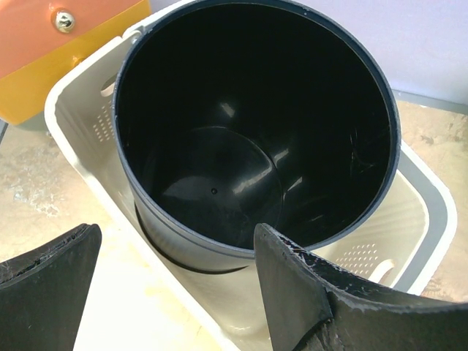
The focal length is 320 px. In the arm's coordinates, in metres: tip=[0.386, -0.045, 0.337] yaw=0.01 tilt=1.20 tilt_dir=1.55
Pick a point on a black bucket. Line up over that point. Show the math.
Black bucket: at (257, 126)
Spot straight below the gripper: (166, 273)
Error right in the picture ~ 0.123 m
Error up in the picture ~ 0.200 m
Picture right, in the arm's axes = (cos(yaw), sin(yaw)) = (cos(0.01), sin(0.01)) = (1.000, 0.010)
Picture up, in the arm's axes = (-sin(yaw), cos(yaw)) = (-0.010, 1.000)
Move = error right * picture right + error up * picture up = 0.123 * (1.000, 0.010) + 0.200 * (-0.010, 1.000) = (0.121, 0.201) m
New position = tip + move = (0.386, -0.045) + (0.121, 0.201) = (0.507, 0.156) m
Distance to move = sqrt(0.121**2 + 0.201**2) = 0.235 m
Already lined up (within 0.02 m)? 0.235 >= 0.02, so no
